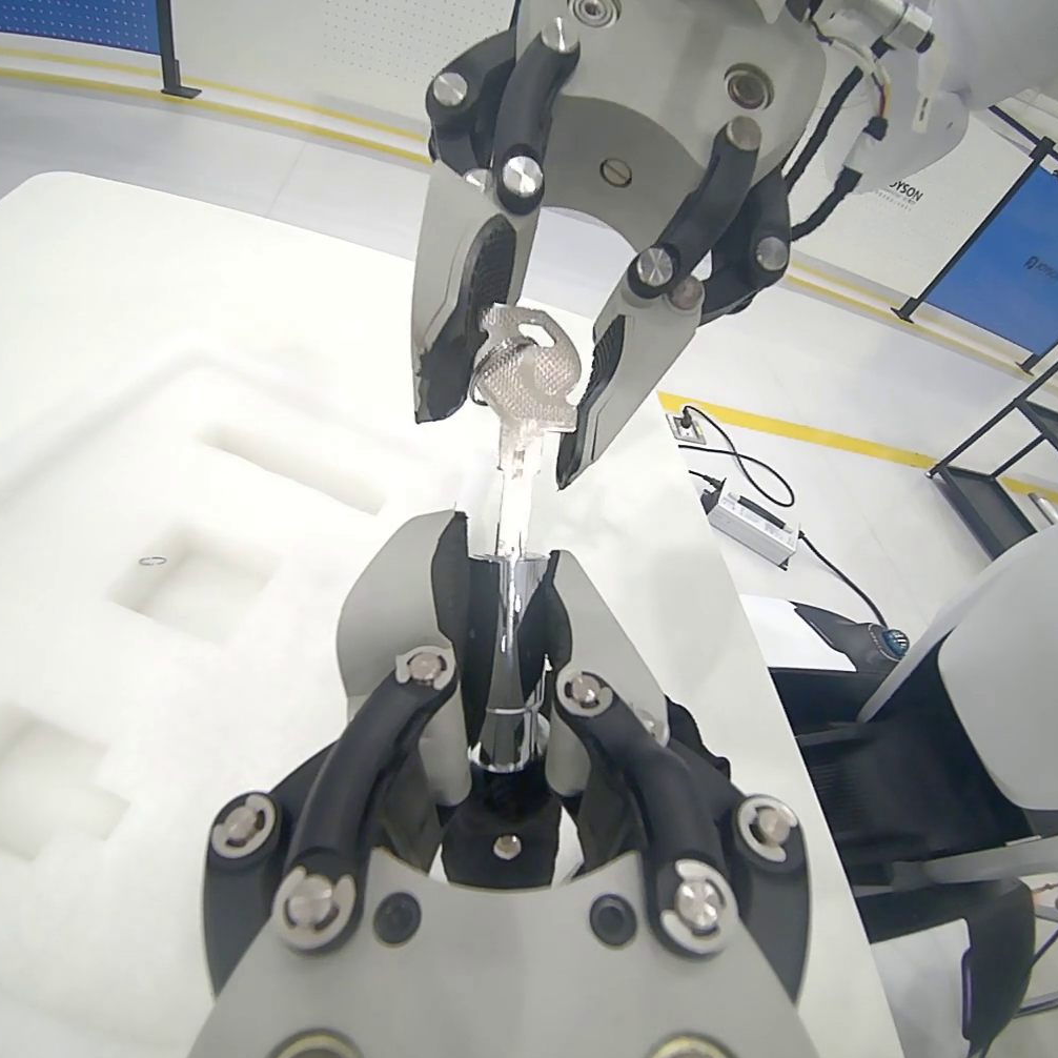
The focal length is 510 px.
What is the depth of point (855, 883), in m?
0.631
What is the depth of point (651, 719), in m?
0.084
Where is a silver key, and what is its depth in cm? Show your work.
Pixel: (528, 368)
Endpoints: (508, 558), (534, 310)
Size in pixels = sqrt((534 - 508)**2 + (558 - 310)**2) = 249 px
Actual size ~ 5.4 cm
Distance from the camera = focal length * actual size / size in pixels = 510 * 5.4 / 249 = 11.1 cm
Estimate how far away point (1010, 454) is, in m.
2.353
